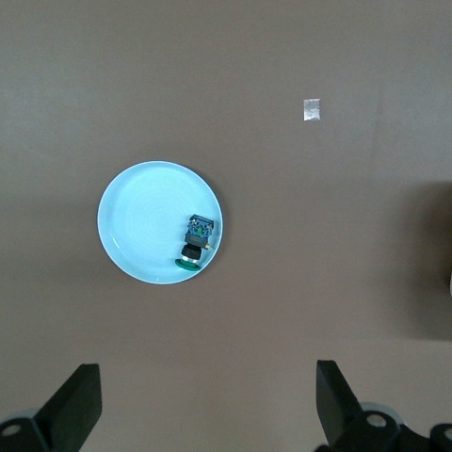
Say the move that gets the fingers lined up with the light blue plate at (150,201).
Left 11.5 cm and up 7.0 cm
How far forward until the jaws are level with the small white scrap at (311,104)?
About 37.2 cm
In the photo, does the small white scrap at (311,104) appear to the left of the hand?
No
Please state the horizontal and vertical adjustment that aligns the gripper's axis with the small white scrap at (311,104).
Right 12.0 cm and up 20.9 cm
